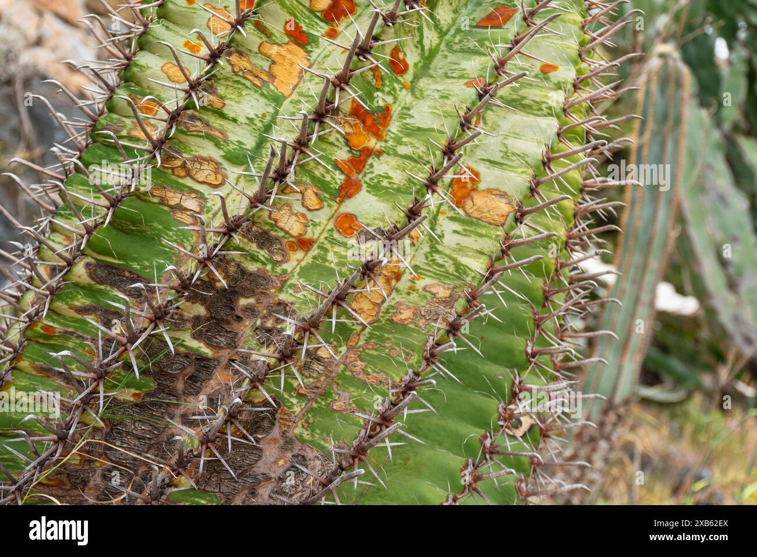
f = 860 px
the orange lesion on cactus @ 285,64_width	3 centimetres.
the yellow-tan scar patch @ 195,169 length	4 centimetres.
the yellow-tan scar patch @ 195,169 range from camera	54 centimetres.
